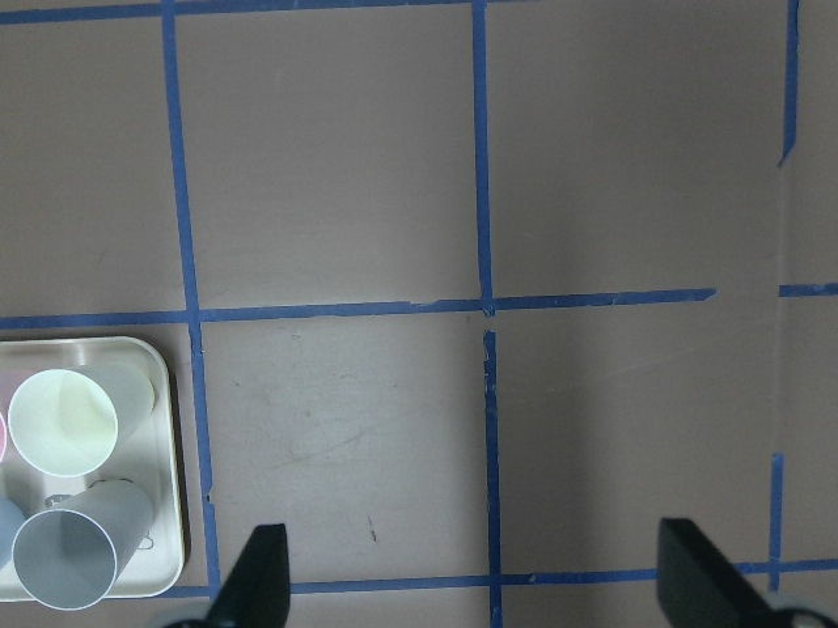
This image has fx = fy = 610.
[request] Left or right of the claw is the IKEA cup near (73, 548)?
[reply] left
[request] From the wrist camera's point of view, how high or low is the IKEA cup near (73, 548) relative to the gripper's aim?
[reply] 15.1 cm down
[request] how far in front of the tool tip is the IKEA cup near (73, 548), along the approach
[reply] 28.6 cm
